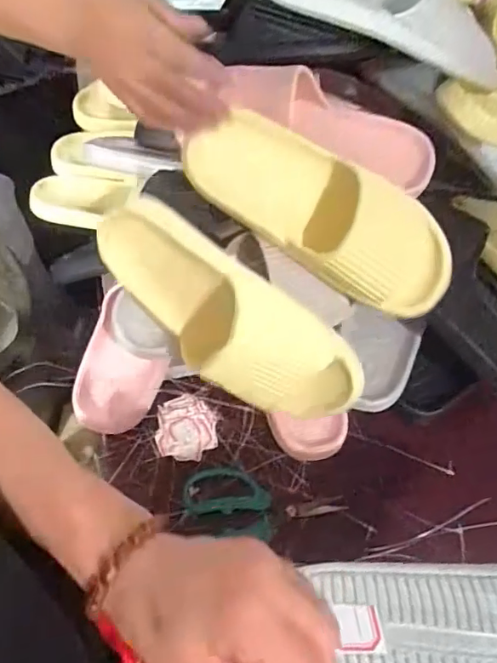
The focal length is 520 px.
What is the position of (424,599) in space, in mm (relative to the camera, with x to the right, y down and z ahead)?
(107, 163, 314)

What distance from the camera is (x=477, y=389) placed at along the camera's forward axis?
1.831 feet

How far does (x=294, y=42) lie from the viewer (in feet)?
1.511

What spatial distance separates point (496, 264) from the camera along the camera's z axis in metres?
0.568

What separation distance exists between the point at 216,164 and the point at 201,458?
0.914ft

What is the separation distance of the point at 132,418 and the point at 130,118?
0.420 m

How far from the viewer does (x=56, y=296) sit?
1.327 m

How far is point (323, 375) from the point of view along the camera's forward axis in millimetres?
442

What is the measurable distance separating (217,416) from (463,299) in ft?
0.972

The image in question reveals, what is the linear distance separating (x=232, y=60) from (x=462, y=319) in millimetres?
357

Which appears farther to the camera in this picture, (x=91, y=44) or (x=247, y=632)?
(x=91, y=44)

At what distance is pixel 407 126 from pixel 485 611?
0.413 meters

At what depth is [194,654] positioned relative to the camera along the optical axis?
224mm

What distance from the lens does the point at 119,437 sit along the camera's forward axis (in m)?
0.523

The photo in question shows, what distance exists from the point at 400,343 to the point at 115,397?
305 millimetres

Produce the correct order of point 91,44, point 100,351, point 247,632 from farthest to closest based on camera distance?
point 100,351 → point 91,44 → point 247,632

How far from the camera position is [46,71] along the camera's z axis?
0.783 metres

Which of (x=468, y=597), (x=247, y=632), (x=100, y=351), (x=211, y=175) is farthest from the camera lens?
(x=100, y=351)

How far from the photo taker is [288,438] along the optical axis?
1.702 feet

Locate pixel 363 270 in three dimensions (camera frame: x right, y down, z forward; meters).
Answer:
(0.097, -0.051, 0.431)

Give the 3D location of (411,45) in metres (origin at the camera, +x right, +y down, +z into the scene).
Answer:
(0.153, -0.268, 0.479)

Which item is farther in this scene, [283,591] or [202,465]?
[202,465]

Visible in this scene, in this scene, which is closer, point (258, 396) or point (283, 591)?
point (283, 591)
